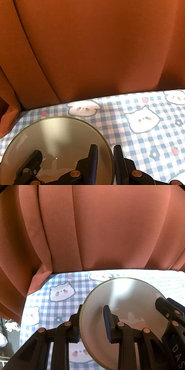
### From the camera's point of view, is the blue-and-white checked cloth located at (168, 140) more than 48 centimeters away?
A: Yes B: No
B

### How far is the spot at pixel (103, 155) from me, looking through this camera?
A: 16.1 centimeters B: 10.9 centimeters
B

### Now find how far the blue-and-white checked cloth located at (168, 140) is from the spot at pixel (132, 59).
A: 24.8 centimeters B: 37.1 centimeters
A

